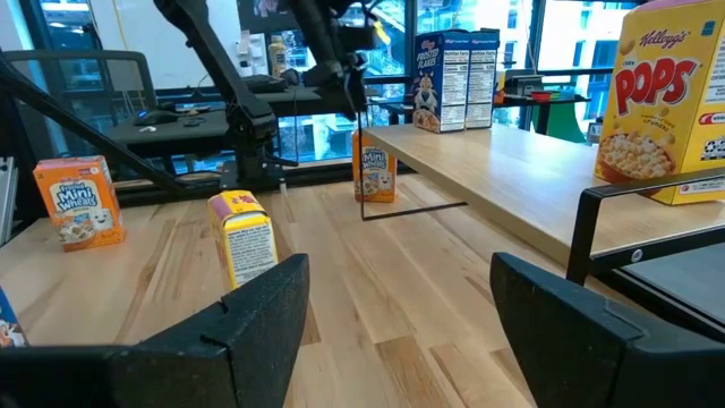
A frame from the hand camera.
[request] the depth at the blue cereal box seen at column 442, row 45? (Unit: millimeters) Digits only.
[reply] 442
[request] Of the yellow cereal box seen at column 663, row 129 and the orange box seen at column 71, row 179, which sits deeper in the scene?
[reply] orange box
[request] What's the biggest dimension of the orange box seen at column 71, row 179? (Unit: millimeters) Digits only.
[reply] 126
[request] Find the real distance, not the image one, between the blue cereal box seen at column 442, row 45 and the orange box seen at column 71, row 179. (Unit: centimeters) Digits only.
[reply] 51.1
